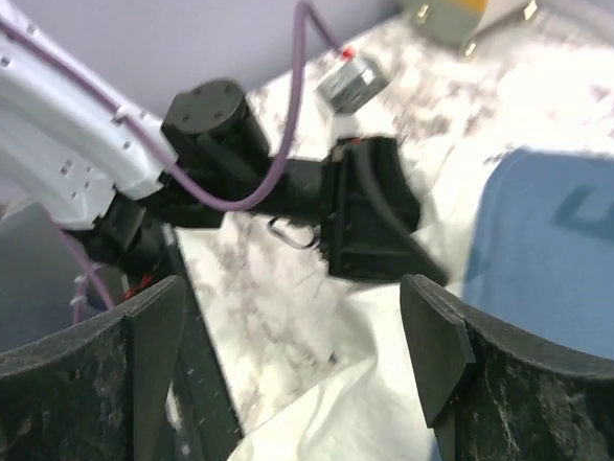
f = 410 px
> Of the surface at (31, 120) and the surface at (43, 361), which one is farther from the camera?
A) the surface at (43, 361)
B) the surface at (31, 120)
B
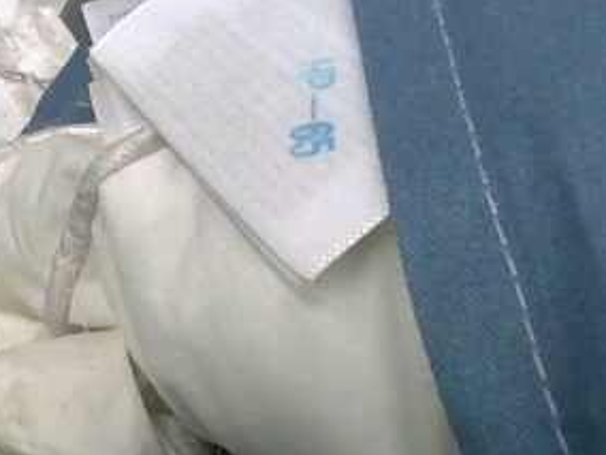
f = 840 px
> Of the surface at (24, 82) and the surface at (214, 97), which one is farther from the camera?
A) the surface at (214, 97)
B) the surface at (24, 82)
B
